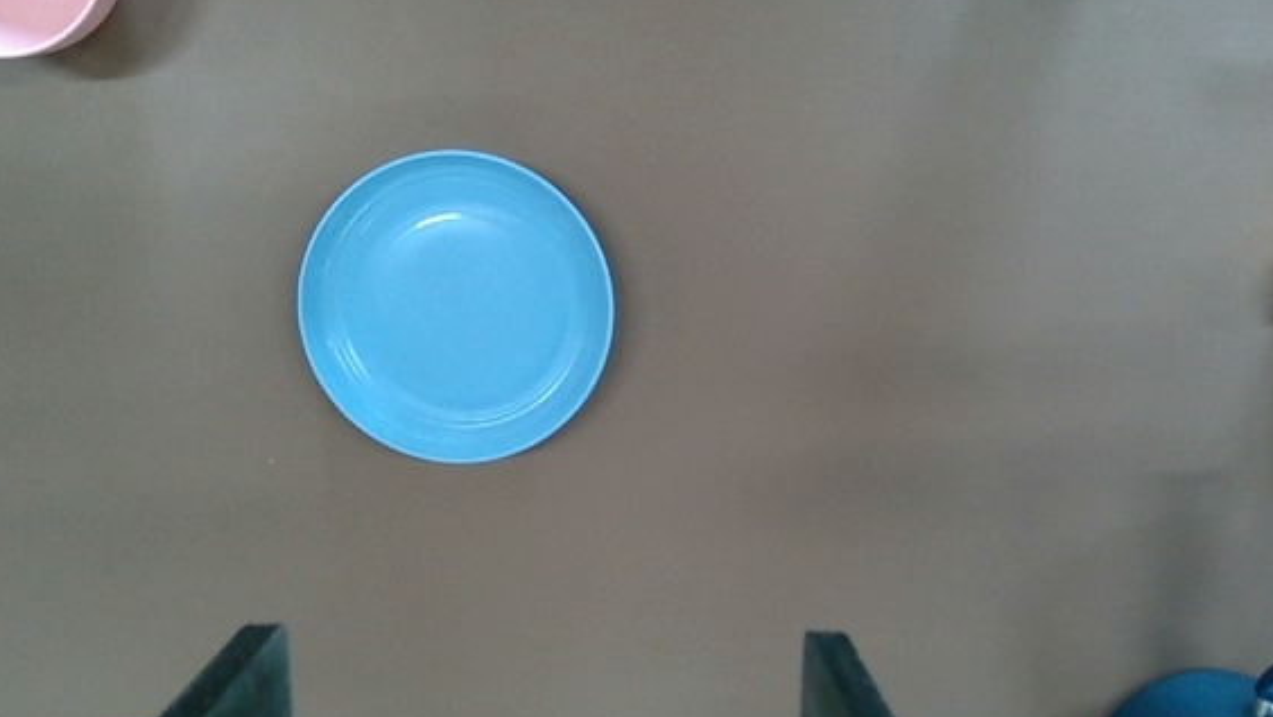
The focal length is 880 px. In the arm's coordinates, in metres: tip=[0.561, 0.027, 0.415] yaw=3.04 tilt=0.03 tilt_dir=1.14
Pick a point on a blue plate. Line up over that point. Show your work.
Blue plate: pixel (457, 308)
Where the gripper would land: (595, 335)
Error right in the picture ≈ -0.088 m
Error up in the picture ≈ 0.017 m
Picture right, in the arm's axes = (cos(yaw), sin(yaw)) = (cos(3.04), sin(3.04)) = (-0.995, 0.101)
Picture up, in the arm's axes = (-sin(yaw), cos(yaw)) = (-0.101, -0.995)
Move = error right × picture right + error up × picture up = -0.088 × (-0.995, 0.101) + 0.017 × (-0.101, -0.995) = (0.086, -0.026) m
Target = tip + move = (0.561, 0.027) + (0.086, -0.026) = (0.647, 0.001) m
Distance to move = √(0.086² + (-0.026)²) = 0.090 m
Lined up to begin with (within 0.02 m)? 0.090 ≥ 0.02, so no
